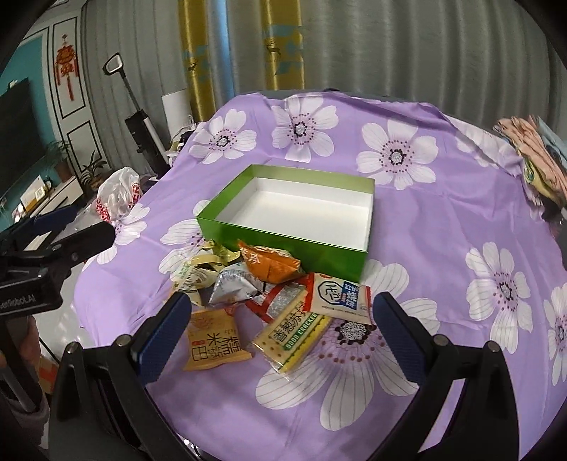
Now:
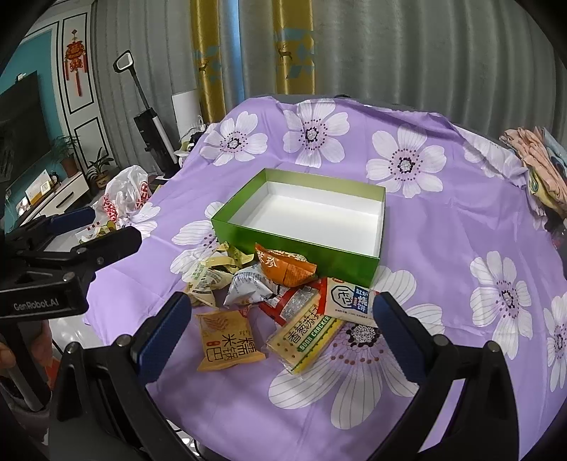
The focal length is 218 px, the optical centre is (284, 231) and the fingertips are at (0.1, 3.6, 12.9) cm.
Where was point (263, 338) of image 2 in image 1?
[250, 337]
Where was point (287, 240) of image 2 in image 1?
[273, 236]
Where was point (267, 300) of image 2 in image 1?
[253, 297]
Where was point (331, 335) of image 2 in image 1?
[319, 333]
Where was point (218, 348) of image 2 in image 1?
[203, 348]
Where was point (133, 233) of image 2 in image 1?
[107, 228]
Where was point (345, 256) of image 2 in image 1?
[333, 251]
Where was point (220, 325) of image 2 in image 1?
[205, 324]
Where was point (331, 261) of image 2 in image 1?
[319, 256]
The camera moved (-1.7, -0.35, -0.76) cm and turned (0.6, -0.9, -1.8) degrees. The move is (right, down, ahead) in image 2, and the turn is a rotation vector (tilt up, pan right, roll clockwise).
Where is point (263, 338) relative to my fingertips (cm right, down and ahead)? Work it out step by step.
Same point in image 1: (250, 337)
Lens distortion: too large to triangulate
Depth by eye ≈ 26.0 cm
Right of the camera ≈ -2.8 cm
Down from the camera ≈ 14.0 cm
Offset = (right, down, depth) − fingertips = (-2.8, 14.0, 26.0) − (0.1, 3.6, 12.9) = (-2.9, 10.4, 13.1) cm
Between the fingers? no
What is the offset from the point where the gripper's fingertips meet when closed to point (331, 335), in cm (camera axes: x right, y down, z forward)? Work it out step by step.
Same point in image 1: (319, 333)
Lens distortion: too large to triangulate
Depth by eye ≈ 24.4 cm
Right of the camera ≈ 5.8 cm
Down from the camera ≈ 13.0 cm
Offset = (right, down, depth) − fingertips = (5.8, 13.0, 24.4) − (0.1, 3.6, 12.9) = (5.7, 9.4, 11.5) cm
Between the fingers? no
